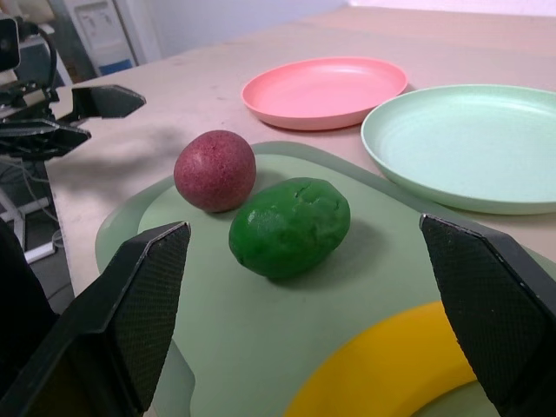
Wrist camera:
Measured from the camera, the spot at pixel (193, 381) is 164mm away.
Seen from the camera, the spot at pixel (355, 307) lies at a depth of 184mm.
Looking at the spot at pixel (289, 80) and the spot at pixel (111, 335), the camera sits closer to the spot at pixel (111, 335).
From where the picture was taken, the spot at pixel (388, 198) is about 246mm away.
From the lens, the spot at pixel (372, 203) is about 245mm away.
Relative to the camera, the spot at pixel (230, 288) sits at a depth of 208mm.
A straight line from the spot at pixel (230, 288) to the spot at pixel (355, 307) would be 74mm long.
